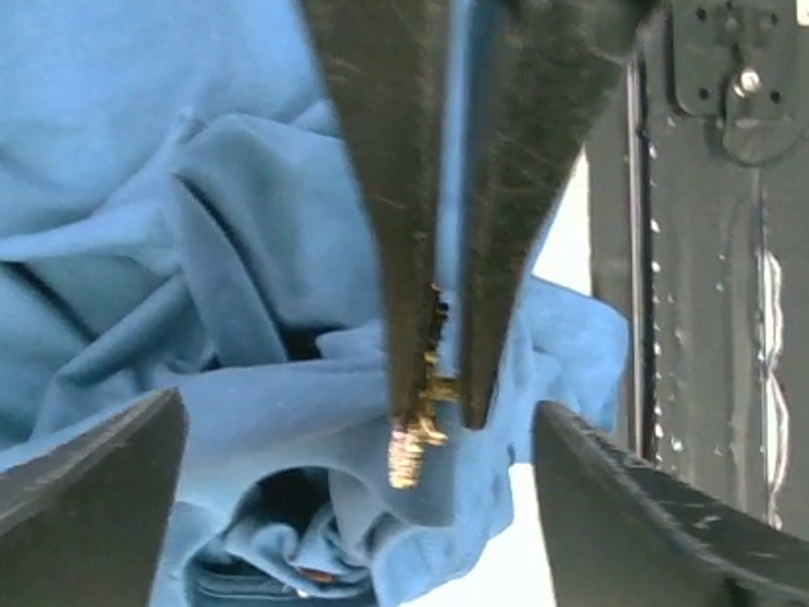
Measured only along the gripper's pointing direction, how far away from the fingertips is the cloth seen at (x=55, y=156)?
18.4 cm
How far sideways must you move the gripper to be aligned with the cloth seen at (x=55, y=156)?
14.0 cm left
